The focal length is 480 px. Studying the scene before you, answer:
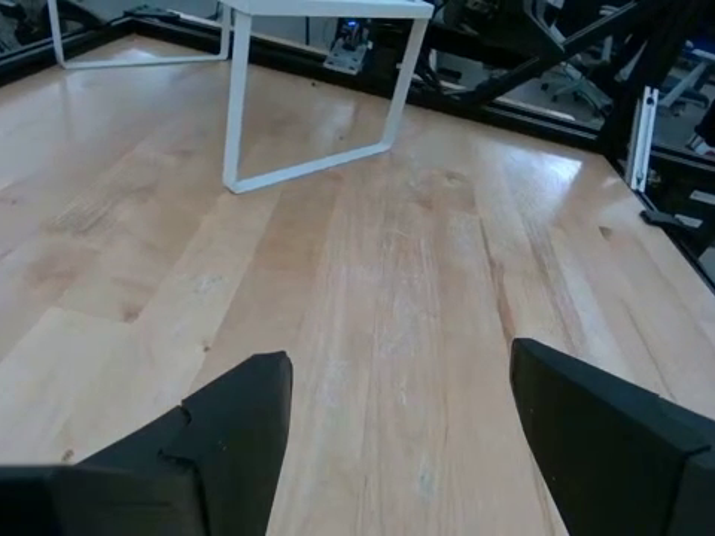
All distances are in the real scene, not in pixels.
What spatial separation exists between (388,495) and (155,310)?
0.17 meters

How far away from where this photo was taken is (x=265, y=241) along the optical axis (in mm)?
371

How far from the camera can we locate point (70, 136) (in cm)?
43.0

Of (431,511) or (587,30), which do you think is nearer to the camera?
(431,511)

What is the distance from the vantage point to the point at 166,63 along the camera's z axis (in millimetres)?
630

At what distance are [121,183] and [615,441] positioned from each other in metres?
0.40

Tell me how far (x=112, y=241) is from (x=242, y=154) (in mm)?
180

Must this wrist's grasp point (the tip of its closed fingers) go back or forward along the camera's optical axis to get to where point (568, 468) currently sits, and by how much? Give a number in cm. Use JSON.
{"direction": "back", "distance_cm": 2.6}

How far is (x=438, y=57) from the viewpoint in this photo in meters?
0.99

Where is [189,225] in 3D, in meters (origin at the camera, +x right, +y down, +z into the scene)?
(-0.128, -0.032, 0.367)

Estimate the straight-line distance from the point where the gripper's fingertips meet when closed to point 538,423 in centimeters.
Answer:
3.2

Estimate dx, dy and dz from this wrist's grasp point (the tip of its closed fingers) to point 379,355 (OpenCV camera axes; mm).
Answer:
(5, 35, 196)

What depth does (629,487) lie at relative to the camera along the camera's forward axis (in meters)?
0.07

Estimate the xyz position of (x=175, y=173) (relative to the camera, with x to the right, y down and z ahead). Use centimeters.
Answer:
(-16.0, -8.3, 42.0)

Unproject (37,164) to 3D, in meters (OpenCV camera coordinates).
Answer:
(-0.259, -0.084, 0.385)

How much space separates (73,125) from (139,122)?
0.195 feet

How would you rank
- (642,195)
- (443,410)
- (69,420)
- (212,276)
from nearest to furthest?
(69,420), (443,410), (212,276), (642,195)

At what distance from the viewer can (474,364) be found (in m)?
0.32

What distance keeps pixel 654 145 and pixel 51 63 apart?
827mm

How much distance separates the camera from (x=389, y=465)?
0.25 m

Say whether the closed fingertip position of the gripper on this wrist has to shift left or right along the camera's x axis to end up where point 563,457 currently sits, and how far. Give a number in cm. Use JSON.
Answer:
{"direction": "right", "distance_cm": 2.7}

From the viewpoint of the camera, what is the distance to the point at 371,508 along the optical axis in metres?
0.23

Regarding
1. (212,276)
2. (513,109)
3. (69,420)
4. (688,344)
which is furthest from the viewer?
(513,109)

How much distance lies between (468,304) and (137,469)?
1.078ft

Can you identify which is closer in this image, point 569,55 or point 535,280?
point 535,280

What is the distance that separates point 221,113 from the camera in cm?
54.2
